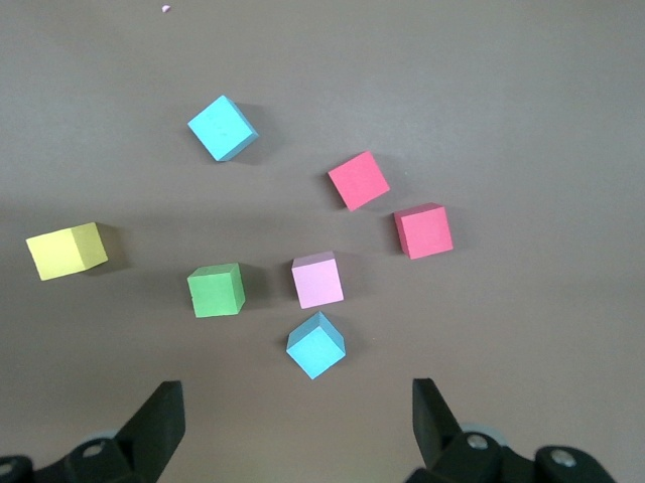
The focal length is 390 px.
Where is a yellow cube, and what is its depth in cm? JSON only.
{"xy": [71, 251], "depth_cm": 51.5}
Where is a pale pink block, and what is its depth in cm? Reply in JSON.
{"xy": [316, 279], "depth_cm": 52.8}
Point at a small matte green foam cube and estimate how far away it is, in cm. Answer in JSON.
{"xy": [216, 287], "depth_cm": 52.9}
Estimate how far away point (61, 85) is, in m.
0.533
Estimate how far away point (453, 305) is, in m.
0.604
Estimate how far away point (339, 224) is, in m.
0.578
